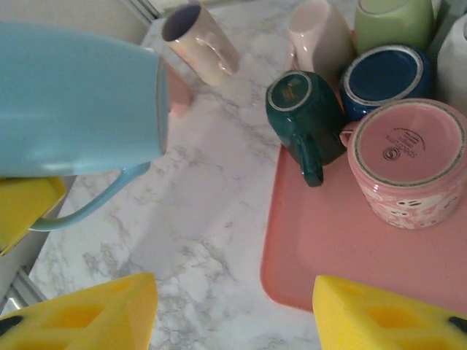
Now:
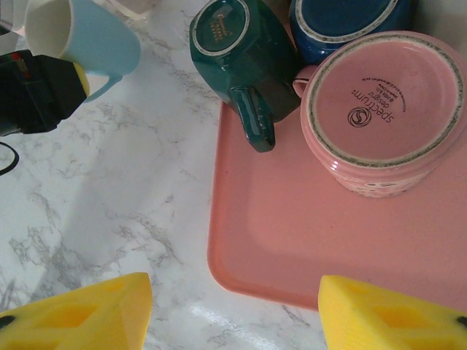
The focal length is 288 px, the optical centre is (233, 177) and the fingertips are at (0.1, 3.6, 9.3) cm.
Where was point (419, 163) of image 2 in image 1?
[436, 184]
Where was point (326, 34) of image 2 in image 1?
[367, 99]
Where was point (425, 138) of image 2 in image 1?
[439, 167]
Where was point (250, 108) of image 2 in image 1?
[306, 150]
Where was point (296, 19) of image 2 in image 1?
[344, 89]
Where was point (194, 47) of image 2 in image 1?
[269, 104]
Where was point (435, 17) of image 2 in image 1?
[449, 91]
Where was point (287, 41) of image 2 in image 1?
[337, 104]
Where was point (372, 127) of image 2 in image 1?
[401, 160]
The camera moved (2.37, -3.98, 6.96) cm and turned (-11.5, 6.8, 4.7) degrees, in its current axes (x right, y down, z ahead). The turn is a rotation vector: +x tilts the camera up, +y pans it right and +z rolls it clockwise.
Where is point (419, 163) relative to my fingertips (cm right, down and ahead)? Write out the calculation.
In image 1: (436, 184)
Lens distortion: small
With the camera's turn undone = (436, 184) rotated by (11.5, -6.8, -4.7) degrees = (390, 113)
Disparity in y = 113 − 163 = -50 px
Pixels from centre = 113 − 177 = -64 px
Depth = (focal length × move down − pixels from centre × move ahead) / disparity = (288 × (-3.98) − (-64) × 6.96) / (-50) = (-1146.24 − (-445.44)) / (-50) = -700.8 / (-50) = 14.0 cm
Right of the camera = (x − centre x) × depth / focal length = (419 − 233) × 14.0 / 288 = 9.0 cm
Down from the camera = (y − centre y) × depth / focal length = (163 − 177) × 14.0 / 288 = -0.7 cm
Offset = (right, down, depth) − fingertips = (9.0, -0.7, 14.0) − (0.1, 3.6, 9.3) = (8.9, -4.3, 4.7) cm
Would closing now pinch that exact spot? no
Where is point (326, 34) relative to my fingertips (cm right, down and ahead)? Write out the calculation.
In image 1: (367, 99)
Lens distortion: small
With the camera's turn undone = (367, 99) rotated by (11.5, -6.8, -4.7) degrees = (327, 28)
Disparity in y = 28 − 34 = -6 px, too small to triangulate
Depth ≈ 20.1 cm
Right of the camera ≈ 6.6 cm
Down from the camera ≈ -10.1 cm
Offset = (right, down, depth) − fingertips = (6.6, -10.1, 20.1) − (0.1, 3.6, 9.3) = (6.5, -13.7, 10.8) cm
Would closing now pinch that exact spot? no
